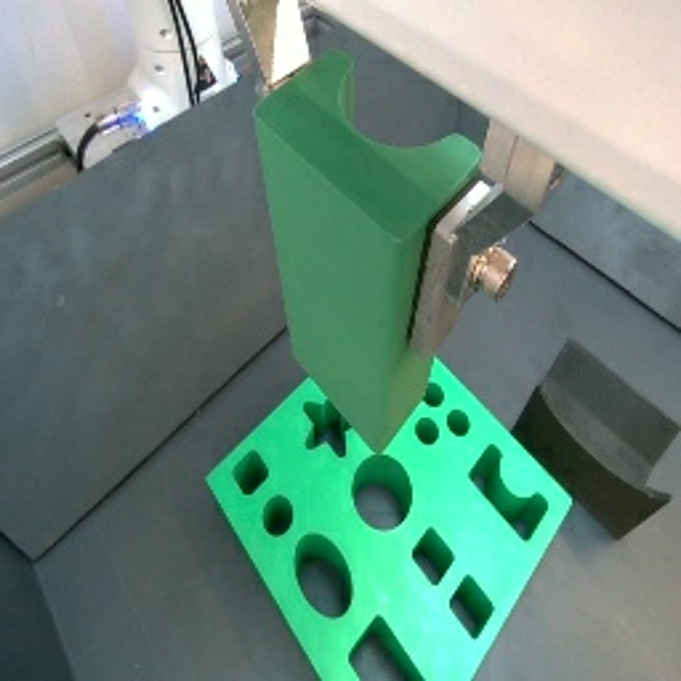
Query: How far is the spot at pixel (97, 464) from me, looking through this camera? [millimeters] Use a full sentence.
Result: The spot at pixel (97, 464) lies at roughly 390 mm from the camera.
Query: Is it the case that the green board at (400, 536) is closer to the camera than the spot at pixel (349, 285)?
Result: no
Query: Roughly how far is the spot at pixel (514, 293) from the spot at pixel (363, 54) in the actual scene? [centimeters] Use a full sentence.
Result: The Euclidean distance from the spot at pixel (514, 293) to the spot at pixel (363, 54) measures 29.2 cm.
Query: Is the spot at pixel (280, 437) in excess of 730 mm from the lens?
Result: no
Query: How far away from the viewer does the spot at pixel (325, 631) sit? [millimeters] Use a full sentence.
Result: Looking through the camera, the spot at pixel (325, 631) is about 313 mm away.
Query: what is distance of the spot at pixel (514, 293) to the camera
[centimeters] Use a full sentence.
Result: In this image, the depth of the spot at pixel (514, 293) is roughly 54.0 cm.
